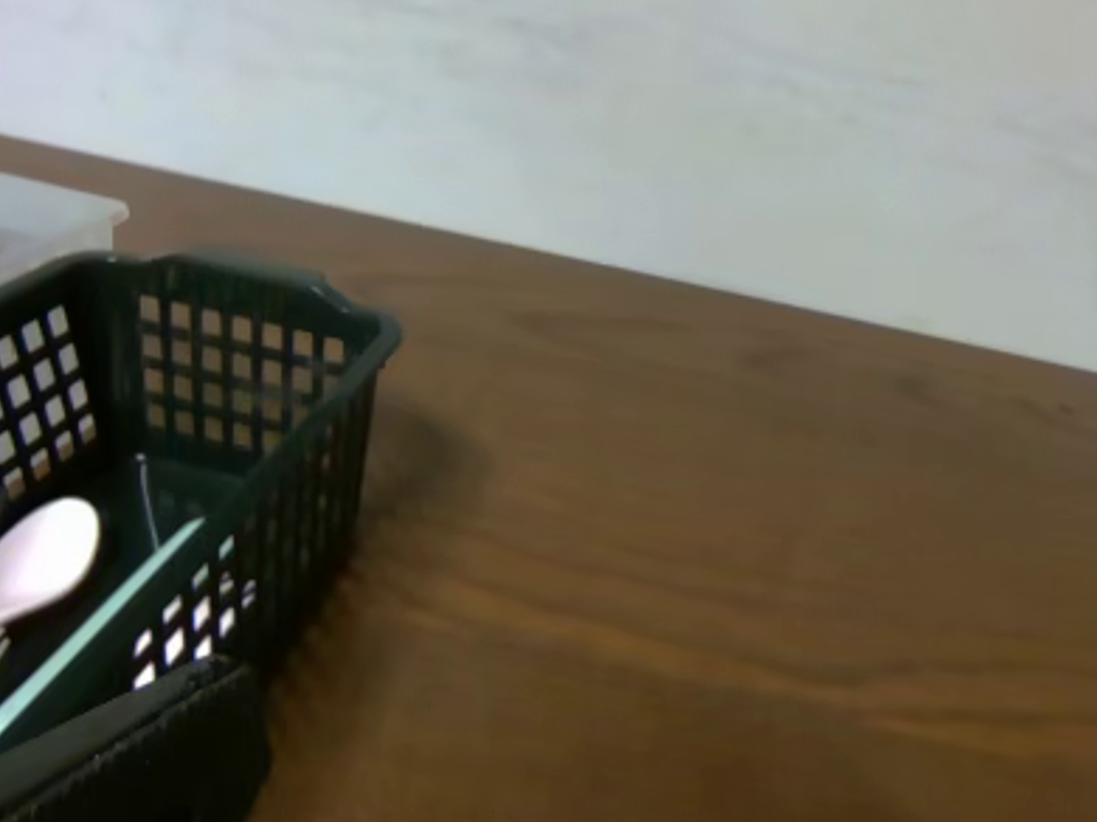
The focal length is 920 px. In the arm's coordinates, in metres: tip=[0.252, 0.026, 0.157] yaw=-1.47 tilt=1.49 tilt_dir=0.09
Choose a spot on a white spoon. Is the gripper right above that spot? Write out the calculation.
White spoon: at (37, 558)
Spot straight below the gripper: below the image
Gap right in the image ≈ -0.200 m
Gap up in the image ≈ 0.170 m
Image right, in the arm's axes = (cos(yaw), sin(yaw)) = (cos(-1.47), sin(-1.47)) = (0.101, -0.995)
Image up, in the arm's axes = (-sin(yaw), cos(yaw)) = (0.995, 0.101)
Move = gap right × image right + gap up × image up = -0.200 × (0.101, -0.995) + 0.170 × (0.995, 0.101) = (0.149, 0.216) m
Goal = tip + move = (0.252, 0.026) + (0.149, 0.216) = (0.401, 0.242) m
Length of the move = √(0.149² + 0.216²) = 0.262 m
Lined up (within 0.02 m)? 0.262 ≥ 0.02, so no
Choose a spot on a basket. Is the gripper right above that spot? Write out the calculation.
Basket: at (102, 440)
Spot straight below the gripper: below the image
Gap right in the image ≈ -0.210 m
Gap up in the image ≈ 0.230 m
Image right, in the arm's axes = (cos(yaw), sin(yaw)) = (cos(-1.47), sin(-1.47)) = (0.101, -0.995)
Image up, in the arm's axes = (-sin(yaw), cos(yaw)) = (0.995, 0.101)
Move = gap right × image right + gap up × image up = -0.210 × (0.101, -0.995) + 0.230 × (0.995, 0.101) = (0.208, 0.232) m
Goal = tip + move = (0.252, 0.026) + (0.208, 0.232) = (0.460, 0.258) m
Length of the move = √(0.208² + 0.232²) = 0.312 m
Lined up (within 0.02 m)? 0.312 ≥ 0.02, so no
